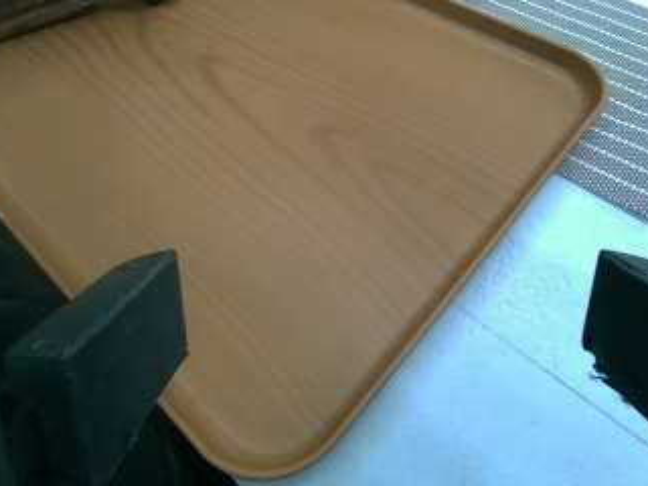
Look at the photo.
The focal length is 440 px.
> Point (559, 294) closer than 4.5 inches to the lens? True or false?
false
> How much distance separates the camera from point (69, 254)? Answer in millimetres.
It's about 217 millimetres away.
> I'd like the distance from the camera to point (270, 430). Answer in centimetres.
I'd estimate 16.6 centimetres.
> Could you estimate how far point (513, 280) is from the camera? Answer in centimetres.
I'd say 18.8 centimetres.
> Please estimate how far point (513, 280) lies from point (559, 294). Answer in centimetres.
Approximately 2.0 centimetres.
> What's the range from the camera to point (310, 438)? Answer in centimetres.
The depth is 16.3 centimetres.
